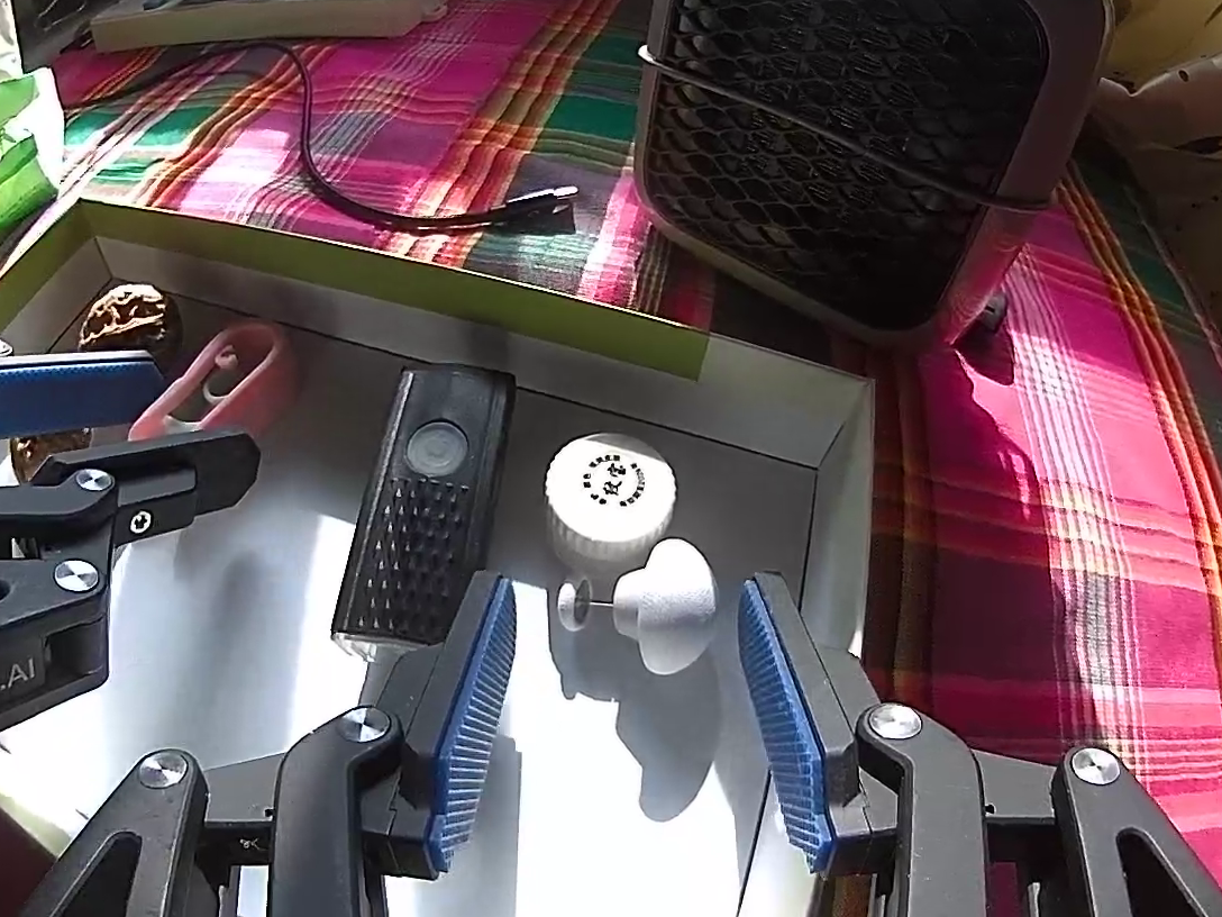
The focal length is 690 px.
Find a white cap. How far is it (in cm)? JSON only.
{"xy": [610, 488], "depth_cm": 14.0}
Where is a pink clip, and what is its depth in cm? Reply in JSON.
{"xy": [242, 381], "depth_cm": 14.8}
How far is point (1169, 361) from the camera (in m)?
0.222
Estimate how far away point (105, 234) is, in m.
0.172
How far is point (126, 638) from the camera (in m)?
0.123
